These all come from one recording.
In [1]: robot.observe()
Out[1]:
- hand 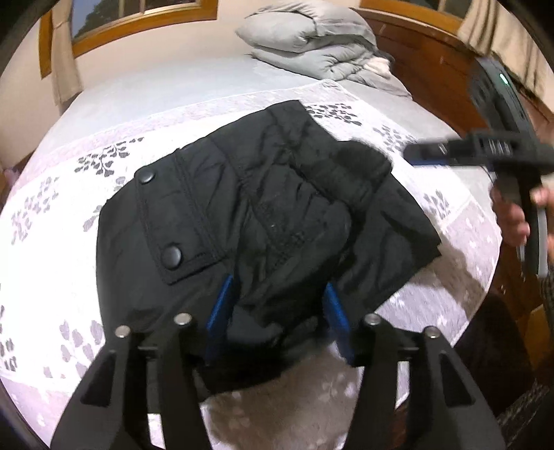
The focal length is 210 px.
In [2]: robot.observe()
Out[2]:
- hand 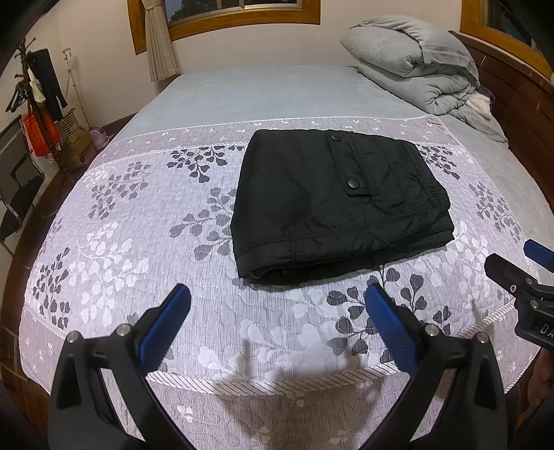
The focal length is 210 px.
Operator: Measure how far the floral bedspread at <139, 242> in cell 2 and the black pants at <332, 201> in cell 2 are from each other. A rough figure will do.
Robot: Approx. 30 cm
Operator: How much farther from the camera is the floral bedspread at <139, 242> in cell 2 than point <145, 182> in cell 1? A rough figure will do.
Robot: 13 cm
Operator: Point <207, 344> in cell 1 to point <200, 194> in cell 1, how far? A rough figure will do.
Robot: Approx. 12 cm
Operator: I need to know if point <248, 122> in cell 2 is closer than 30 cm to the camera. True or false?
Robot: False
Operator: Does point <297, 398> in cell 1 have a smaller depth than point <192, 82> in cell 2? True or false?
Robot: True
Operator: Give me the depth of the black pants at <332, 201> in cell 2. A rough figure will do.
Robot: Approx. 25 cm
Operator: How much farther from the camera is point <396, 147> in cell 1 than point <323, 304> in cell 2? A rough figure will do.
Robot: 20 cm
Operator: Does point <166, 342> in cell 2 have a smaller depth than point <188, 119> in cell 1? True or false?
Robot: True
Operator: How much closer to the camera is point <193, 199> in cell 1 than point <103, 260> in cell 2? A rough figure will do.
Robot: 12 cm
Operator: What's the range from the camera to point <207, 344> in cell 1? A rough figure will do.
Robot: Approx. 7 cm
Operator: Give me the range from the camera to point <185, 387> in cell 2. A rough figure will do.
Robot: Approx. 17 cm
